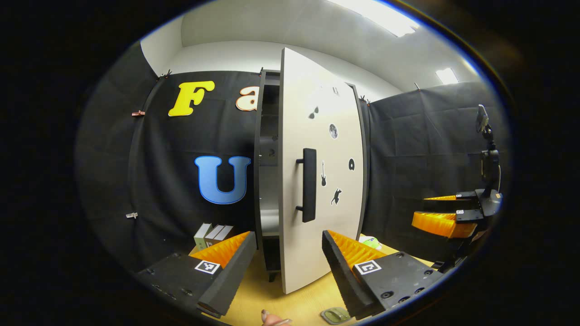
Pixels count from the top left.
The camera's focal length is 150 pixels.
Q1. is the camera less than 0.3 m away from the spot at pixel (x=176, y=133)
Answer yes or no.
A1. No.

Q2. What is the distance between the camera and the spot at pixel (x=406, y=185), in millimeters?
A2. 788 mm.

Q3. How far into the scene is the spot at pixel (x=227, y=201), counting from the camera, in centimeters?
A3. 71.8 cm.

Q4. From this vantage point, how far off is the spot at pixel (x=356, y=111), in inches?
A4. 17.5 in.

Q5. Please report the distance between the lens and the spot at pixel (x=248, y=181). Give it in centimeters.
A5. 77.2 cm.

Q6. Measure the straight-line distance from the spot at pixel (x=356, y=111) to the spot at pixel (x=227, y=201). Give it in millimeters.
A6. 777 mm.

